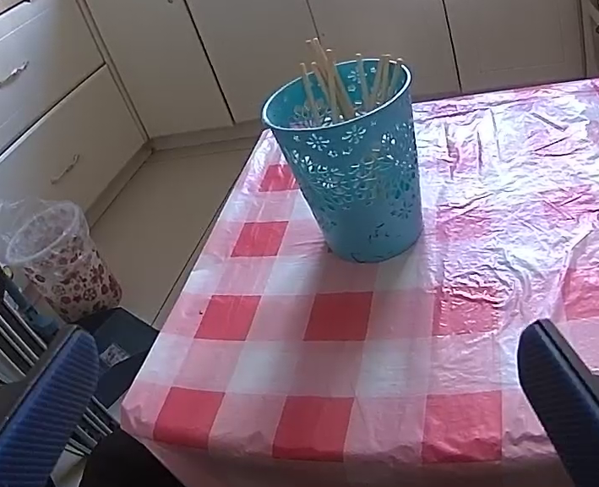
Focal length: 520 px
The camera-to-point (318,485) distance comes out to 37.7 cm.
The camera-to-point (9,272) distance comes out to 105.5 cm.
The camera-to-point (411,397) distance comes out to 37.1 cm.
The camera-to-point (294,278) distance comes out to 51.6 cm.
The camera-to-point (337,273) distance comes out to 50.3 cm.
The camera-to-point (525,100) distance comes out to 61.8 cm.
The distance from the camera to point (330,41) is 140.3 cm.
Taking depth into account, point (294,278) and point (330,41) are 107.9 cm apart.
